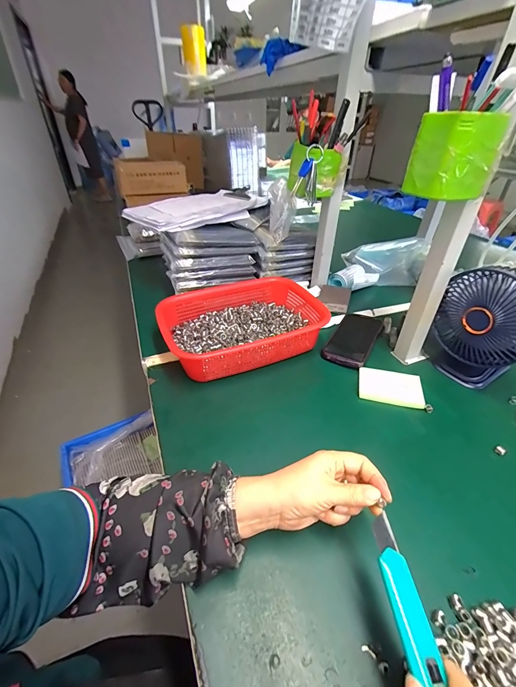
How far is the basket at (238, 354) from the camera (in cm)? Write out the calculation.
Edge pixels: (166, 347), (325, 306)
Actual span ≈ 31.2 cm
Span in the image = √((325 − 166)² + (347 − 306)²) = 164 px
Focal length ≈ 310 px
Depth = focal length × actual span ÷ span in the image = 310 × 31.2 ÷ 164 = 59.0 cm
